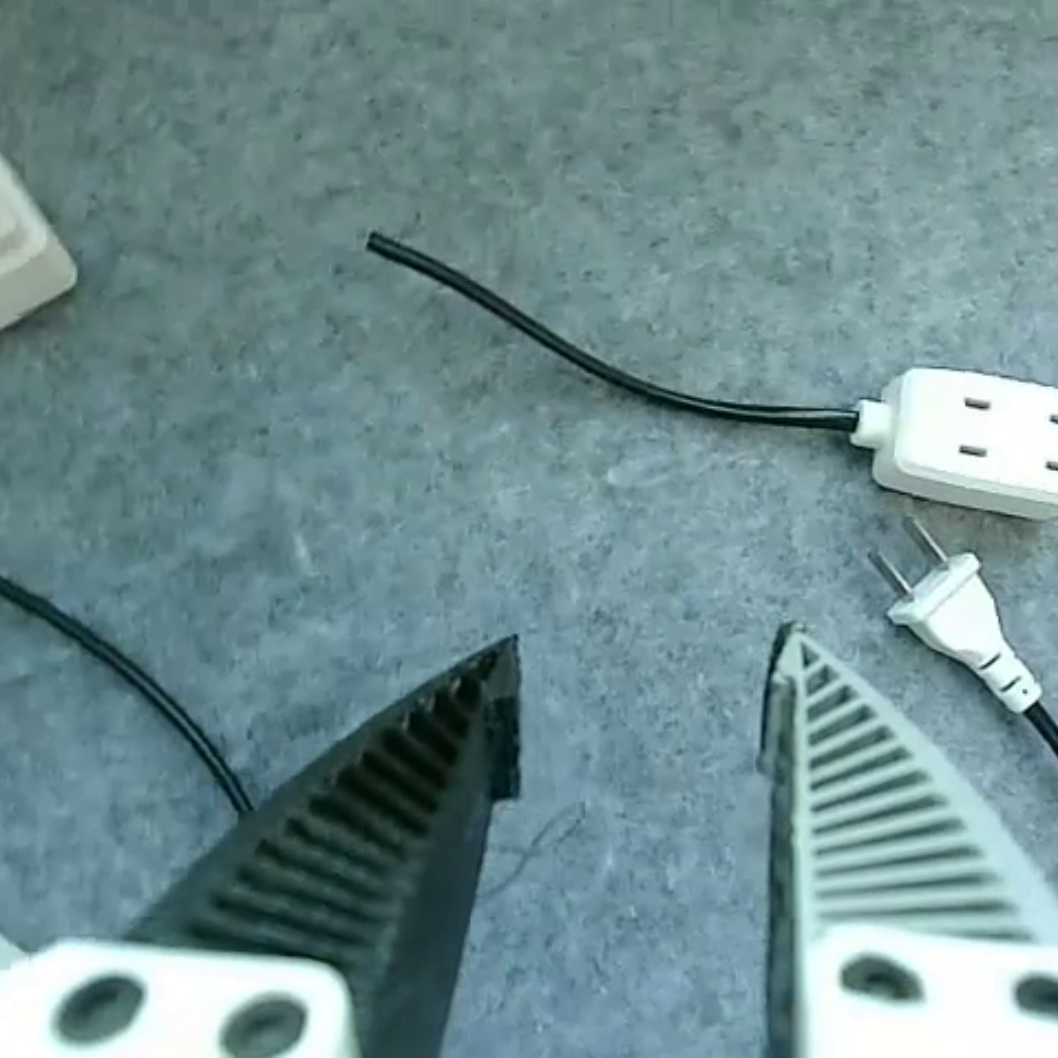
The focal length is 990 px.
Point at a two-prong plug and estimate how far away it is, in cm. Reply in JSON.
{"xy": [953, 615], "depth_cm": 23.9}
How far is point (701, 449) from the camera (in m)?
0.25
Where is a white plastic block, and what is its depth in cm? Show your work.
Location: (977, 440)
Opposite edges: (964, 504), (988, 376)
Apparent size = √((988 − 964)² + (504 − 376)²) = 130 px
Physical size ≈ 3.1 cm
Depth = focal length × physical size / apparent size = 990 × 3.1 / 130 = 23.6 cm
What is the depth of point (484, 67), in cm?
25.5
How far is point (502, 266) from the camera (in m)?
0.25
